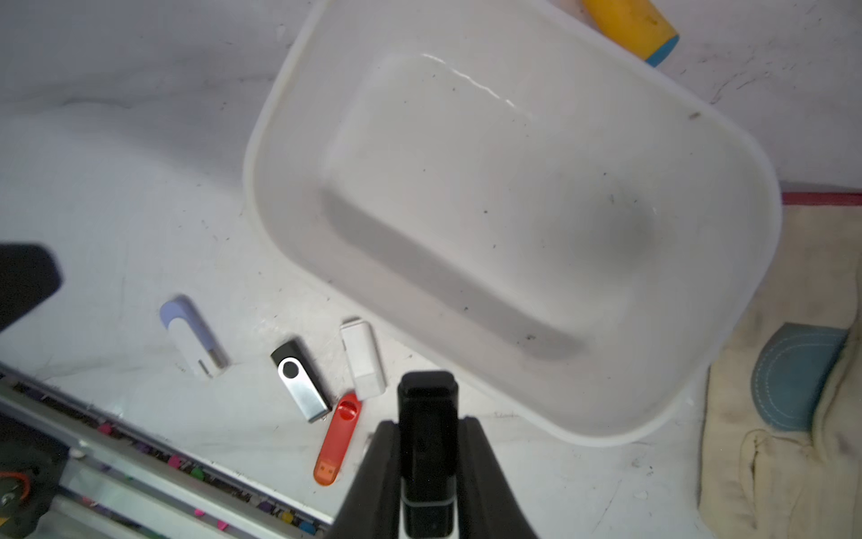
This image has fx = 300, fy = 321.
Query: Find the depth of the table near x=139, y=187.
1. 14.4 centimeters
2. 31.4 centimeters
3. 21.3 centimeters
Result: 3. 21.3 centimeters
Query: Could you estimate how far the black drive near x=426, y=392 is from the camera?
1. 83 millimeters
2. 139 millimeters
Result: 1. 83 millimeters
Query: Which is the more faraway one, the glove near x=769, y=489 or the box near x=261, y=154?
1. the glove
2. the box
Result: 1. the glove
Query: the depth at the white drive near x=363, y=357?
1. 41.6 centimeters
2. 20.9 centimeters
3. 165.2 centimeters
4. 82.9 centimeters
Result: 2. 20.9 centimeters
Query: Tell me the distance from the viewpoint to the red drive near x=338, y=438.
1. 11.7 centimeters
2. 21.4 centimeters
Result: 2. 21.4 centimeters
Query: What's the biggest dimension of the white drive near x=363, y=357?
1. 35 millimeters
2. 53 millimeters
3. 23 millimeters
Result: 2. 53 millimeters
